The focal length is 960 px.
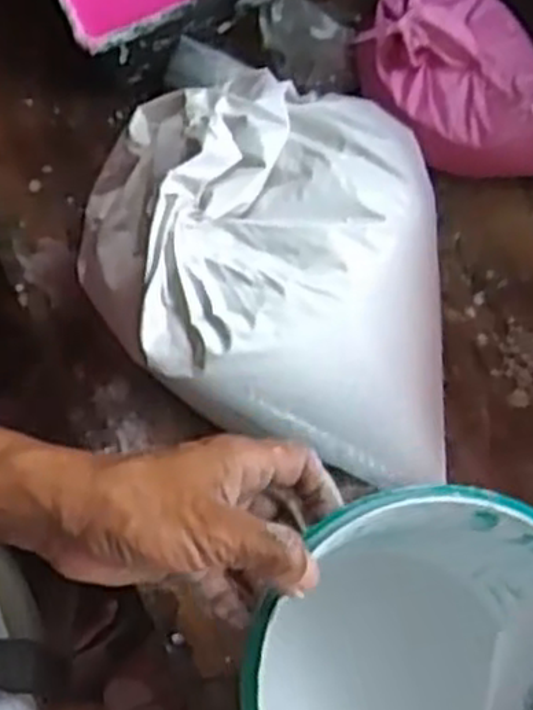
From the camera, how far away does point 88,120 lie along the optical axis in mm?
647

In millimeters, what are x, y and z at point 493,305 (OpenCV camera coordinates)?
(147, -32, 628)

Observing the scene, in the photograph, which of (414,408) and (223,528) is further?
(414,408)

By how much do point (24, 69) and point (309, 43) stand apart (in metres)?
0.200

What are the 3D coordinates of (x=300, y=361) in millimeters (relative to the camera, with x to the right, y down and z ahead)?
(18, 4, 528)

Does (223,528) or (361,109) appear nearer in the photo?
(223,528)

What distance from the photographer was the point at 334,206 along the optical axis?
0.550 metres

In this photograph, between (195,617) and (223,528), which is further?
(195,617)

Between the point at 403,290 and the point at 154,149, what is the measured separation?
162mm

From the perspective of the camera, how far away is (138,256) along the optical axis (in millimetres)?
544

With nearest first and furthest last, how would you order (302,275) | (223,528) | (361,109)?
1. (223,528)
2. (302,275)
3. (361,109)

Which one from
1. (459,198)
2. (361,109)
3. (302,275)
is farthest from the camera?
(459,198)

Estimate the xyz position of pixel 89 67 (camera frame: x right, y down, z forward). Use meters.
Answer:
(-0.122, -0.198, 0.654)

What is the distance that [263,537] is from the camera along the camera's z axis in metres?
0.377

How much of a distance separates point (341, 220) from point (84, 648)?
87.2 cm

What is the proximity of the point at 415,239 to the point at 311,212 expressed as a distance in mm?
61

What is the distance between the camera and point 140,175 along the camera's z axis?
546mm

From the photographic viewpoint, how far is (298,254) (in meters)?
0.536

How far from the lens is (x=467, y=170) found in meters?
0.650

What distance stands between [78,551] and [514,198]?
41.4cm

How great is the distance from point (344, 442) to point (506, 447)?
0.396 feet

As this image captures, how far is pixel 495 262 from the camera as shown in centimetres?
63.6

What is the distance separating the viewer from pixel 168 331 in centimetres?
52.5
